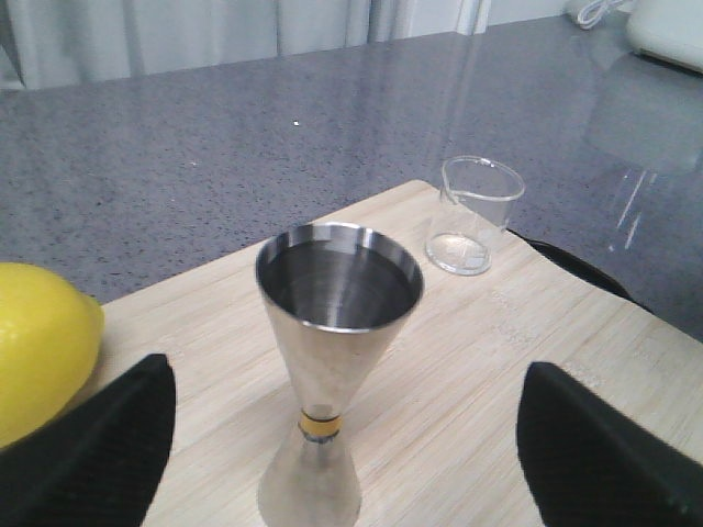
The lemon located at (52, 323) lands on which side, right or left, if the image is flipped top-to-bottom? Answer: Left.
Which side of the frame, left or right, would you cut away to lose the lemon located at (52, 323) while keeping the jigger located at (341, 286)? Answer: Left.
